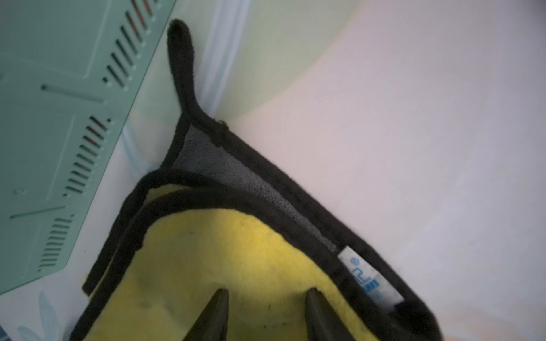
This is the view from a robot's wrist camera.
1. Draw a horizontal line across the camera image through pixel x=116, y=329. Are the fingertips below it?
no
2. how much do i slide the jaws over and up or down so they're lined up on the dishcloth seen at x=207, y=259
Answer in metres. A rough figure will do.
left by 0.03 m, up by 0.01 m
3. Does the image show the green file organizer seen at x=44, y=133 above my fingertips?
yes
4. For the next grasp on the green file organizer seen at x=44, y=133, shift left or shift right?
left
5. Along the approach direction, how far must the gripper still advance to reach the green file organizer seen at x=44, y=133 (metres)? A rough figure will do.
0.03 m
